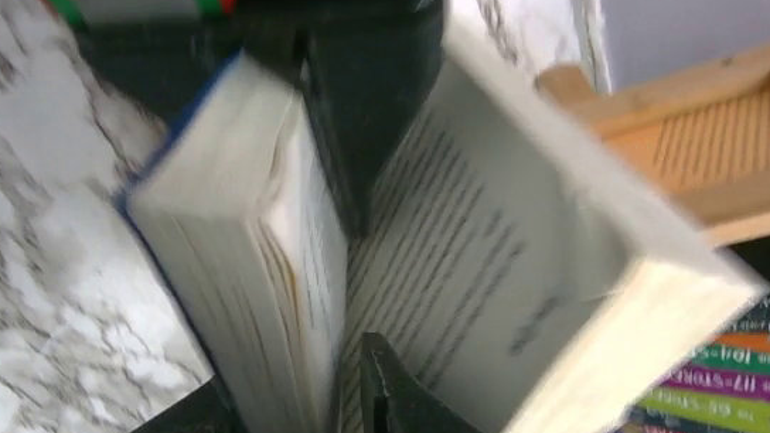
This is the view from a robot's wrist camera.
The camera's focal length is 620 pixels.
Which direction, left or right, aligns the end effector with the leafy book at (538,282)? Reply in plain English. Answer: Looks like right.
